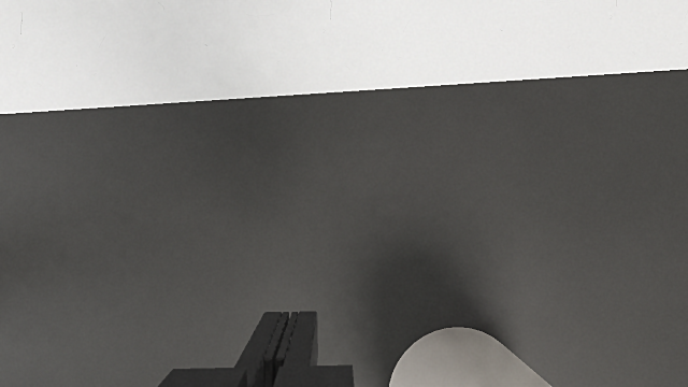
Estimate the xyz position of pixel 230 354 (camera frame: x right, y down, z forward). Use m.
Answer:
(-0.072, 0.101, 0.208)

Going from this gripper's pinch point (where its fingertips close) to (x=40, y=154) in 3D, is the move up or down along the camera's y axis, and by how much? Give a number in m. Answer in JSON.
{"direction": "up", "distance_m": 0.077}

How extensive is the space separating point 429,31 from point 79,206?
0.818 ft

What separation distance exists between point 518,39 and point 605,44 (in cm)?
6.0

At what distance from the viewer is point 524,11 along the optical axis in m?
0.22

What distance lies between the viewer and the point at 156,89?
208 mm

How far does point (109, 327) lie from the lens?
205mm

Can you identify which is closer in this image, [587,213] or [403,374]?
[403,374]

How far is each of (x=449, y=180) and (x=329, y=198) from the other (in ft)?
0.26

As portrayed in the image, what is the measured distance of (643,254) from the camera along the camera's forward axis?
220 mm

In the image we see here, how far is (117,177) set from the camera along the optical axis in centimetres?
20.6

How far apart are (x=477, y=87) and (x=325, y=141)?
107 millimetres

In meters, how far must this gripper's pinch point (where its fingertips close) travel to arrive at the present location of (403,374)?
0.11

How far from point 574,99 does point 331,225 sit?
18.2 centimetres

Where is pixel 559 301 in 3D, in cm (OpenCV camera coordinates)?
(14.2, 7.1, 21.7)

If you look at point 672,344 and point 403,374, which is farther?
point 672,344

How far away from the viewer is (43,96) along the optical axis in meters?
0.20

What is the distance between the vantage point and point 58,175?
0.20m

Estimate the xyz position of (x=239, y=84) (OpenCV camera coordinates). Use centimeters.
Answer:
(-6.7, -7.0, 21.0)

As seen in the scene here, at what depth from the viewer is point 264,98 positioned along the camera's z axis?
211mm

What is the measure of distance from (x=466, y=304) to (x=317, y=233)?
10.7cm

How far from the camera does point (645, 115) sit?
221 mm

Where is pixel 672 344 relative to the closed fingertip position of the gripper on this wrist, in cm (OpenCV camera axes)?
(23.9, 4.8, 9.8)

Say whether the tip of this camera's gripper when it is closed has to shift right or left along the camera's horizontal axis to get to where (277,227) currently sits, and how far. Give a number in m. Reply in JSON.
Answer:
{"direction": "left", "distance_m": 0.022}
